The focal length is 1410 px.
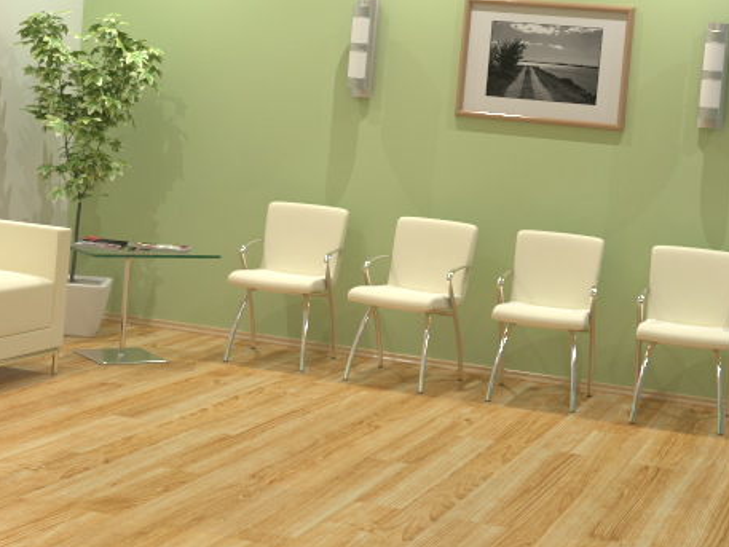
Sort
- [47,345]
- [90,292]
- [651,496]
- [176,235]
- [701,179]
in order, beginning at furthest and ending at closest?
1. [176,235]
2. [90,292]
3. [701,179]
4. [47,345]
5. [651,496]

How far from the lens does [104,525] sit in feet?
16.2

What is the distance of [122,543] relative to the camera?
4771mm

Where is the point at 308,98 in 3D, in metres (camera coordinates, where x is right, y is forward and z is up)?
(-0.33, 8.51, 1.06)

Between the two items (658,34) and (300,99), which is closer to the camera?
(658,34)

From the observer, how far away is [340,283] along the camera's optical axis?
8522mm

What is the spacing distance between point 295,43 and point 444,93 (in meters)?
0.99

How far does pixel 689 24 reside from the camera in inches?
301

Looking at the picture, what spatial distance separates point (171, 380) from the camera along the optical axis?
24.3 ft

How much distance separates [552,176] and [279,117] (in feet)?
5.68

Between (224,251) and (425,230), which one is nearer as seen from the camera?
(425,230)

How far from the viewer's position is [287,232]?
27.6 feet

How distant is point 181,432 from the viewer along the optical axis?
632cm

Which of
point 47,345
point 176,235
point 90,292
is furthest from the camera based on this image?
point 176,235

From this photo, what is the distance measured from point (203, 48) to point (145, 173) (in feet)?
2.84

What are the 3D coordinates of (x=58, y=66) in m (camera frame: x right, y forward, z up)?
(-1.78, 8.37, 1.22)

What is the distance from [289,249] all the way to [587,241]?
1.78 m

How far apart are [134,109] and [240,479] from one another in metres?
3.88

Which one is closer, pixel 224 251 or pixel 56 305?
pixel 56 305

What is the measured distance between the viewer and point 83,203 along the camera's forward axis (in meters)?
9.12

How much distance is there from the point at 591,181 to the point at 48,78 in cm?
314

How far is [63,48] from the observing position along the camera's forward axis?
26.7 ft

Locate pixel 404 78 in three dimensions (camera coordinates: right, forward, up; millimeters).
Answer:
(234, 8277, 1145)
